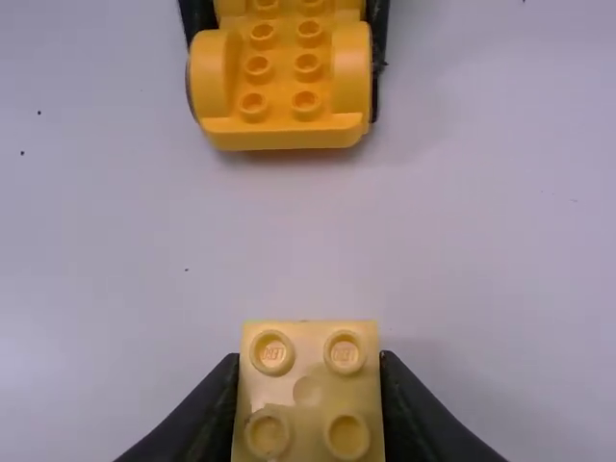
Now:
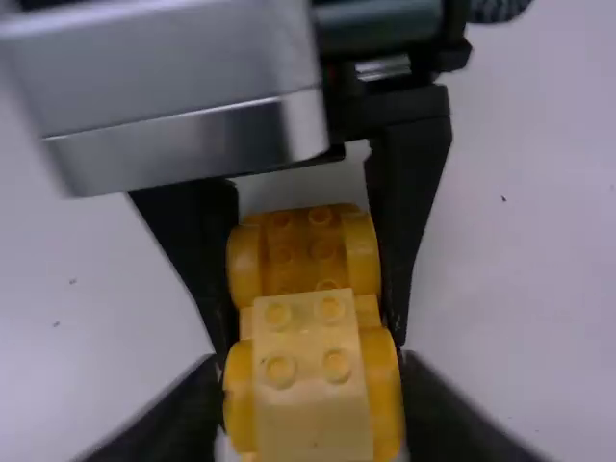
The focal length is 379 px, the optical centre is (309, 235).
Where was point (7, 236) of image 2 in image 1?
out of view
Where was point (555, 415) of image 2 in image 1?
[590, 188]
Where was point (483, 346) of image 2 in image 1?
[505, 134]
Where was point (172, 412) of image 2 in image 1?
on the gripper
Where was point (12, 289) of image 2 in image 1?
out of view
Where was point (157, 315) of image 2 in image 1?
[135, 138]
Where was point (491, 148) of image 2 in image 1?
out of view
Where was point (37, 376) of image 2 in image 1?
[0, 208]
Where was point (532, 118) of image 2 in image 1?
out of view
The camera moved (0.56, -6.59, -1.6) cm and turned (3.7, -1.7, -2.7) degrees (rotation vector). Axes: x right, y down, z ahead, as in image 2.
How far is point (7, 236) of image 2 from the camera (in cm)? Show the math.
In image 1: out of view, so can't triangulate
Depth ≈ 19.5 cm
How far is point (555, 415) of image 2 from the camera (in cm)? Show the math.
In image 1: (590, 188)
Lens distortion: small
Without the rotation = (590, 188) rotated by (-3.7, 1.7, 2.7) degrees = (608, 226)
Disparity in y = 226 − 415 = -189 px
Pixels from centre = 226 − 235 = -9 px
Depth = (focal length × move down − pixels from centre × move ahead) ÷ disparity = (379 × (-6.59) − (-9) × (-1.6)) ÷ (-189) = (-2497.61 − 14.4) ÷ (-189) = -2512.01 ÷ (-189) = 13.3 cm
